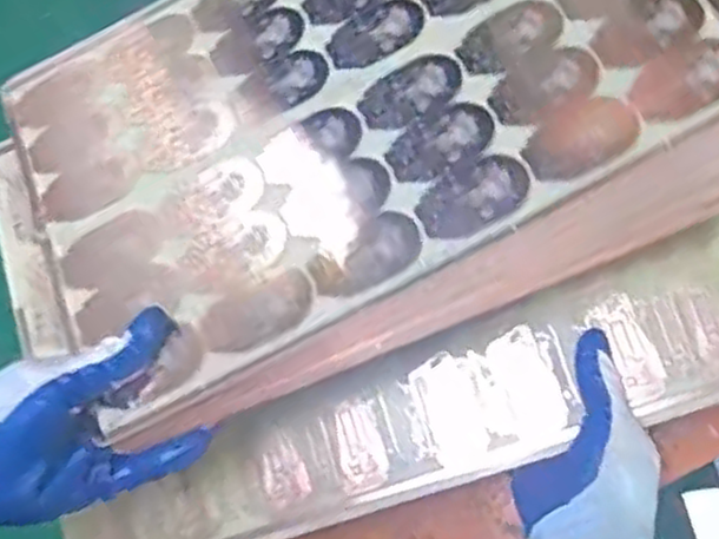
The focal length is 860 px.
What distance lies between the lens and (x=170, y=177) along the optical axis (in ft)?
1.90

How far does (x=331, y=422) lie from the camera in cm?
58.7

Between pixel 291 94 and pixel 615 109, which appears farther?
pixel 291 94

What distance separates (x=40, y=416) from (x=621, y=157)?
35.6cm

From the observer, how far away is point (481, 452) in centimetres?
55.3

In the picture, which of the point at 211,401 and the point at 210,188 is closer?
the point at 211,401

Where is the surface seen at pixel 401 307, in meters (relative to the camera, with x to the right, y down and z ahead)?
(0.025, 0.022, 0.506)

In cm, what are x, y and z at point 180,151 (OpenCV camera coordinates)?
(-11.8, -7.8, 58.6)

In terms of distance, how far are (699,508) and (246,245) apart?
1.231 ft

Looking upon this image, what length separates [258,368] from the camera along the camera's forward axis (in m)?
0.51

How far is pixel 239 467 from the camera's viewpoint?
596 millimetres

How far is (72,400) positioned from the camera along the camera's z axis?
49.4 cm

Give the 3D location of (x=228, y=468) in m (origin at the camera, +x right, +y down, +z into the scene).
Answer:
(-0.090, 0.137, 0.598)

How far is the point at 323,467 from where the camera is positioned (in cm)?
58.1

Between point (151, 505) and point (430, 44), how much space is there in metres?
0.36

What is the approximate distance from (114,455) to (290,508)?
0.13 metres

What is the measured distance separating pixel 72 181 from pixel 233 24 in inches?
6.17

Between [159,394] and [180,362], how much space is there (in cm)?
2.2

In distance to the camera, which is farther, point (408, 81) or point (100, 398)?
point (408, 81)

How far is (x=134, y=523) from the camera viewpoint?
59.9cm

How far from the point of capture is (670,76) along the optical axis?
1.648 feet
